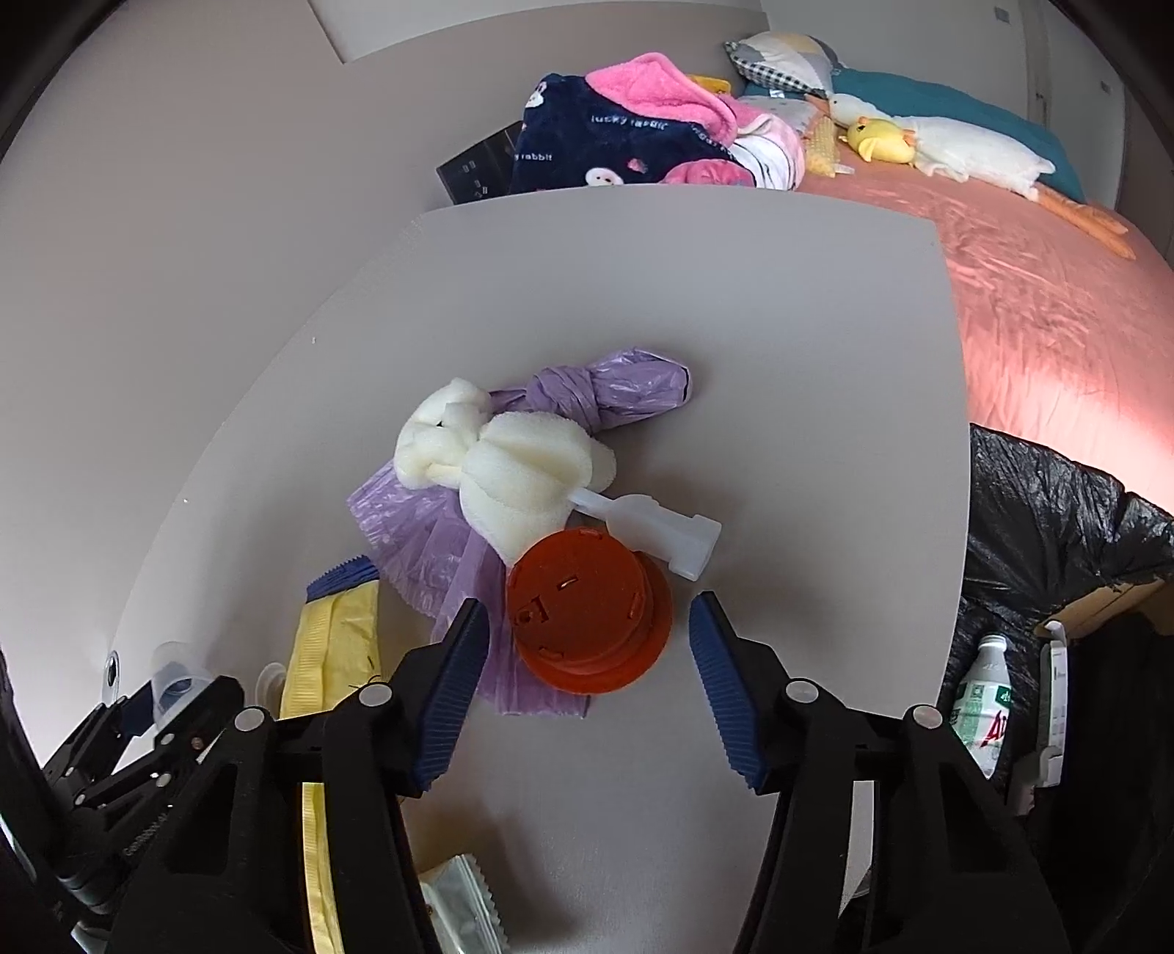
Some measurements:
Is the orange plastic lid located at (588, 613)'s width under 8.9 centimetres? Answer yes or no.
yes
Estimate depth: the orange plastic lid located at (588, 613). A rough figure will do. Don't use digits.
ten centimetres
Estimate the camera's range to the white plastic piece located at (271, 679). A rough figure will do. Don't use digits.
thirteen centimetres
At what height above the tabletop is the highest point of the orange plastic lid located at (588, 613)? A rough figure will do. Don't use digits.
three centimetres
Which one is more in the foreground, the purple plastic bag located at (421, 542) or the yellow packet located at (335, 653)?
the yellow packet
